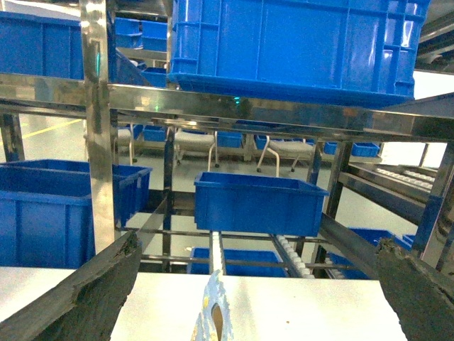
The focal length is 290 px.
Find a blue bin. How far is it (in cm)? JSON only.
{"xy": [238, 202], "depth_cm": 99.3}
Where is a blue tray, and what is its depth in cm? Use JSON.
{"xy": [349, 55], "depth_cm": 45.2}
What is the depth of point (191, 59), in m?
0.430
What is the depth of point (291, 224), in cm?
102.3
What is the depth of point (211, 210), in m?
0.991
